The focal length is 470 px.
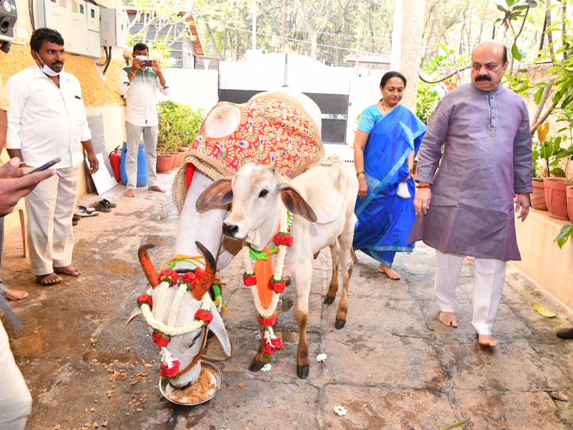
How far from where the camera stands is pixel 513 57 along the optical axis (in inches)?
167

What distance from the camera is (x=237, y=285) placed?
4.29 metres

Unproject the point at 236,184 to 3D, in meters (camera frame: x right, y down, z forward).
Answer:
(-0.26, -0.16, 2.47)

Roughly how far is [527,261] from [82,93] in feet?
20.4

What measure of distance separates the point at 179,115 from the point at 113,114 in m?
1.65

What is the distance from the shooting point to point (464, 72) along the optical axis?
7.80 metres

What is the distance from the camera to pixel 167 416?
2.56 meters

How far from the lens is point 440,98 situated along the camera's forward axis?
835cm

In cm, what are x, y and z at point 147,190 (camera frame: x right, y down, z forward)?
(-226, -40, 770)

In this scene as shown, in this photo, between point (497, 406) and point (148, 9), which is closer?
point (497, 406)

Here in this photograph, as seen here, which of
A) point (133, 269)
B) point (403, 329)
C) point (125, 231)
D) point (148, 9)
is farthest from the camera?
point (148, 9)

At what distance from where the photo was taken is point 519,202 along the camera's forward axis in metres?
3.38

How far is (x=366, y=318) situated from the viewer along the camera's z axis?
3744 millimetres

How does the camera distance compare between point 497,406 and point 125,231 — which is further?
point 125,231

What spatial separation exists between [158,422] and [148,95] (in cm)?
560

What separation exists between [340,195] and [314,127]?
2.14 feet

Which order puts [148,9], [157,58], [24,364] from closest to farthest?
[24,364] < [157,58] < [148,9]

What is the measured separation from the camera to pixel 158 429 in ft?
8.11

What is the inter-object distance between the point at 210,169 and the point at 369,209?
6.72ft

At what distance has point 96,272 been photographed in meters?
4.43

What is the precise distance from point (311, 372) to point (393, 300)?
53.1 inches

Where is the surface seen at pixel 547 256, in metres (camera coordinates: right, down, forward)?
(2.38, 0.38, 4.22)

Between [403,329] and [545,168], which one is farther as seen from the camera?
[545,168]
